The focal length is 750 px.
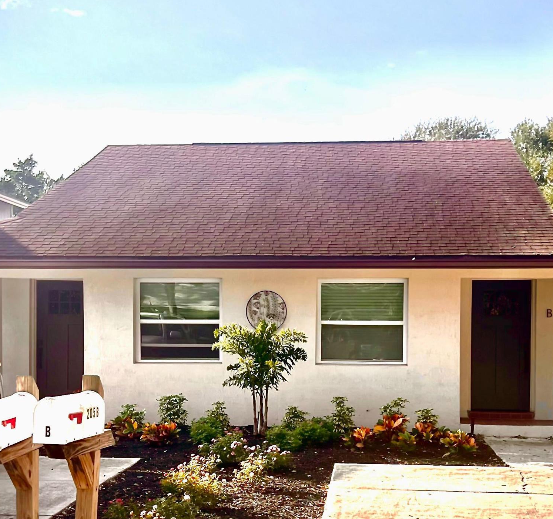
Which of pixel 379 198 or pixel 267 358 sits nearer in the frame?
pixel 267 358

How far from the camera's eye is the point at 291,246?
10569 mm

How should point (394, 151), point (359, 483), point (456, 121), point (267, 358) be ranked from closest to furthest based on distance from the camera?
point (359, 483) < point (267, 358) < point (394, 151) < point (456, 121)

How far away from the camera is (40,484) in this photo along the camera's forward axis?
751 cm

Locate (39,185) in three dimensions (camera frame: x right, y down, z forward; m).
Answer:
(-21.42, -6.78, 68.57)

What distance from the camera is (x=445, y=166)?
13.5 m

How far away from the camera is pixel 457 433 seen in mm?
9480

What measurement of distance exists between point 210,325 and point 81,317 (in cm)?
287

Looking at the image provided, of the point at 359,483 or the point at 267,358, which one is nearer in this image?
the point at 359,483

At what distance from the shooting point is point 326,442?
31.0ft

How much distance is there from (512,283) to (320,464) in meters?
5.16

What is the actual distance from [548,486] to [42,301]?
8.87 metres

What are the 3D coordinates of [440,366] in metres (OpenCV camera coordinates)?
(2.28, 1.48, 10.57)

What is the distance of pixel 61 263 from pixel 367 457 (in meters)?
4.88

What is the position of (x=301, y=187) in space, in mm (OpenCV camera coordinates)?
(424, -1233, 12833)

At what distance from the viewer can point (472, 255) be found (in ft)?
32.8

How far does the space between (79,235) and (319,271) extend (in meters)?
3.67

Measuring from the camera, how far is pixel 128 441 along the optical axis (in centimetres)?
990

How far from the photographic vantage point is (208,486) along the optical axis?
642 centimetres

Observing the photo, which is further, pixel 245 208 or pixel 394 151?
pixel 394 151

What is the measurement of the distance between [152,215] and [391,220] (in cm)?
377

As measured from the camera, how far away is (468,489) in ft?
22.3

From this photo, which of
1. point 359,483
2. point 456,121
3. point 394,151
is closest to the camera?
point 359,483
